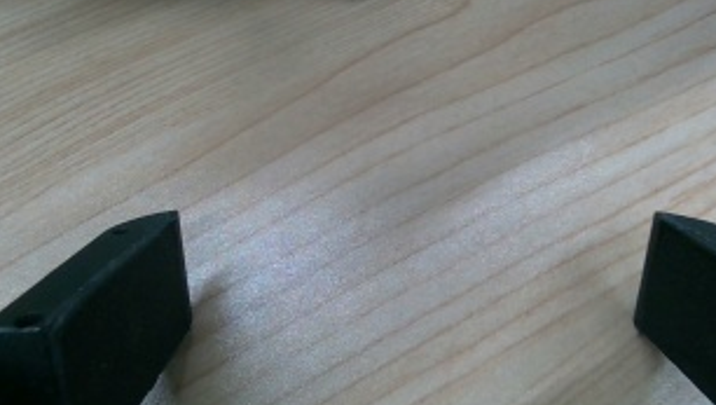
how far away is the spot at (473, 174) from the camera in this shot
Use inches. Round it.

Relative to the camera, the spot at (473, 174) sits at a depth of 5 inches.

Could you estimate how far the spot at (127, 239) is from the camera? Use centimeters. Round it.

The z-distance from the camera to the spot at (127, 239) is 8 centimeters.

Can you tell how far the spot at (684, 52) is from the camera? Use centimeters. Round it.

In this image, the depth of the spot at (684, 52) is roughly 13 centimeters.

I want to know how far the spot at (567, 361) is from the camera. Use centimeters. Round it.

From the viewpoint of this photo, the spot at (567, 361) is 10 centimeters away.

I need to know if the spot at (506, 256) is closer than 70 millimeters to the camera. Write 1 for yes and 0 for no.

0

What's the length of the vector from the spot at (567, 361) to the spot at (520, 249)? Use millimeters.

The 3D distance between the spot at (567, 361) and the spot at (520, 249) comes to 24 millimeters.

